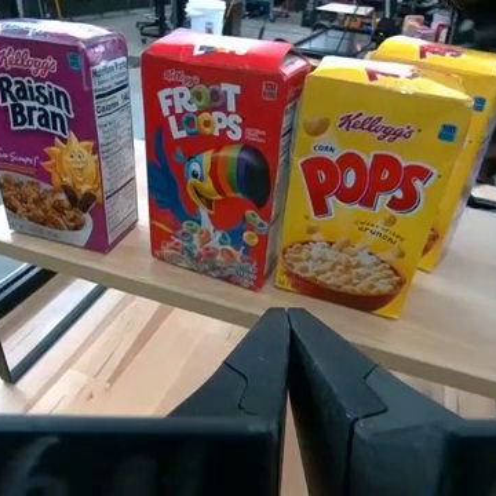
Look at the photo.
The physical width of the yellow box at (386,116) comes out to 0.071 meters.
